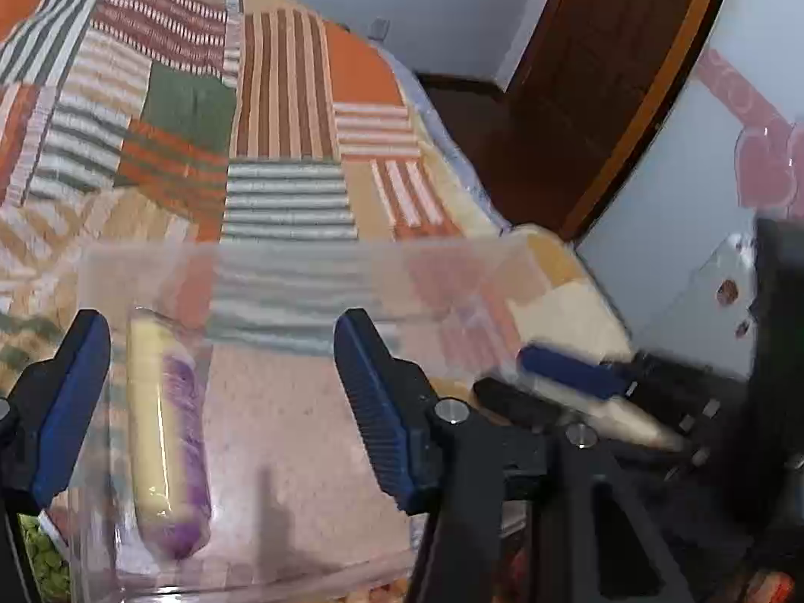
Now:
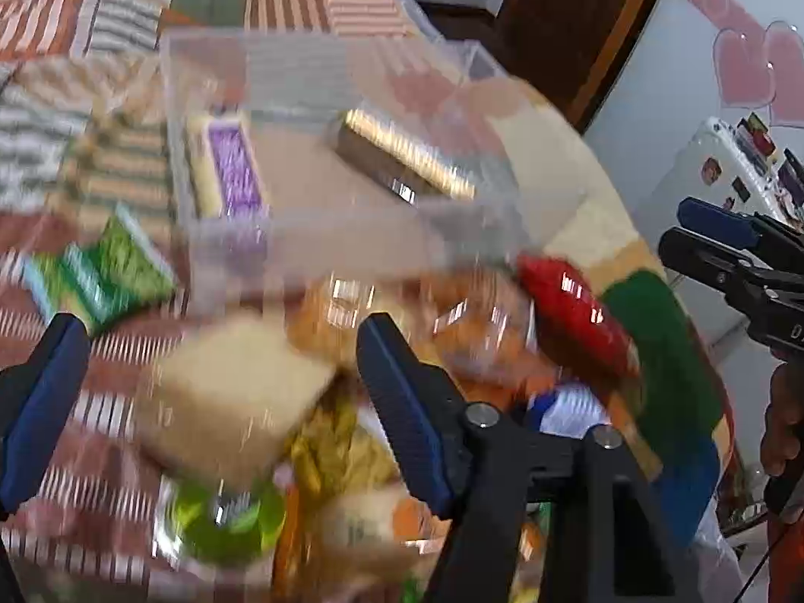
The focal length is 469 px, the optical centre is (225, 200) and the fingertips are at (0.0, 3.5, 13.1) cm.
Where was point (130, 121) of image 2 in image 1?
[53, 330]
